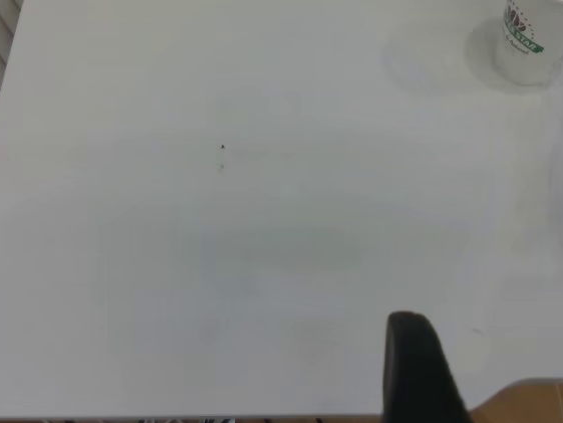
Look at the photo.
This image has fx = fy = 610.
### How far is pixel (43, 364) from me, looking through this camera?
477 millimeters.

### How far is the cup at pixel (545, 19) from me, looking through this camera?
486 millimeters.

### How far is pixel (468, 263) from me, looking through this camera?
492 millimeters.

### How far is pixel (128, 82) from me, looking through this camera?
592 millimeters.

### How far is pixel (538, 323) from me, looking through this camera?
467 millimeters.

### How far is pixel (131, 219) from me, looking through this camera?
527 millimeters.

